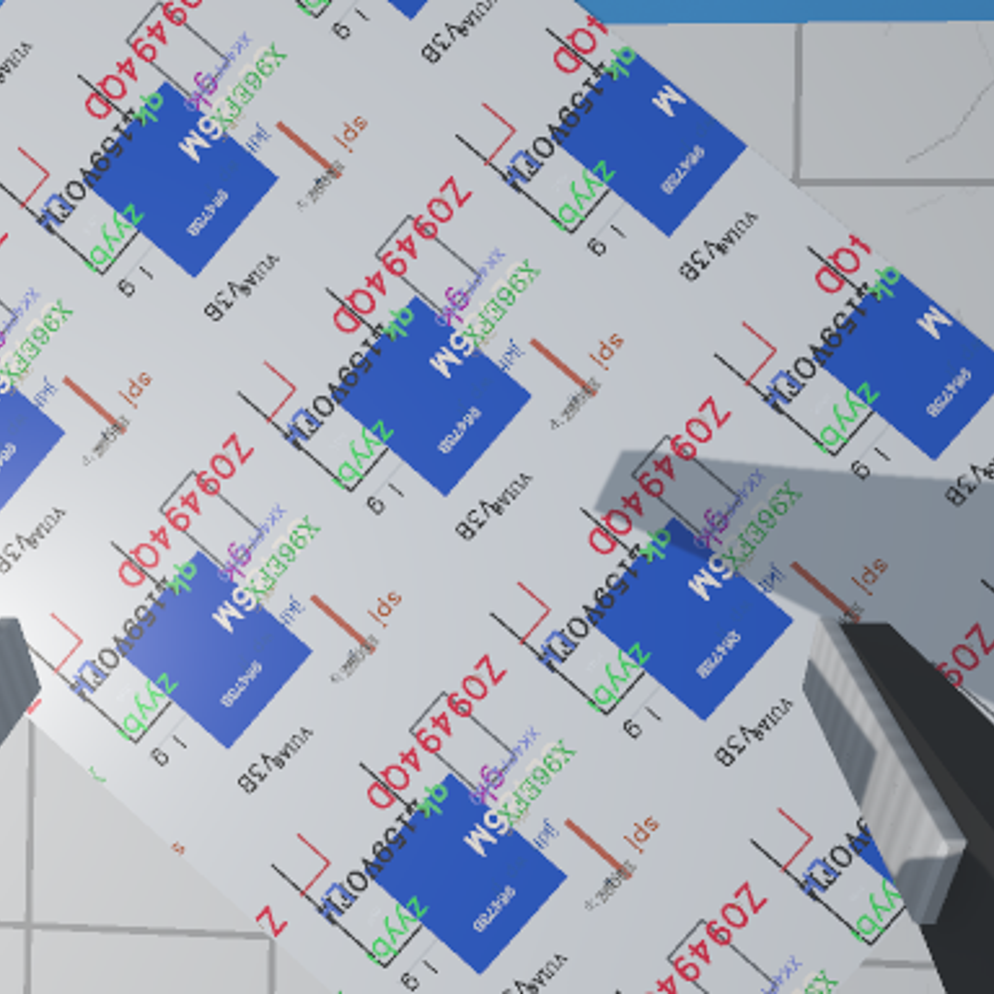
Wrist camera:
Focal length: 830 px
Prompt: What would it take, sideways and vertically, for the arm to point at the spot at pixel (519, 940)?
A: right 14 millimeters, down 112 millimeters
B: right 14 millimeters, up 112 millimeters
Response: A: right 14 millimeters, down 112 millimeters

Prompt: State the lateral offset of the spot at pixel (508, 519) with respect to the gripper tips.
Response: right 12 millimeters

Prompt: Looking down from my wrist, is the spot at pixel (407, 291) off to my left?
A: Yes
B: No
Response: A: Yes

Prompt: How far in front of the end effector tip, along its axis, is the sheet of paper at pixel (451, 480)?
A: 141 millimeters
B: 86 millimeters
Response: B: 86 millimeters

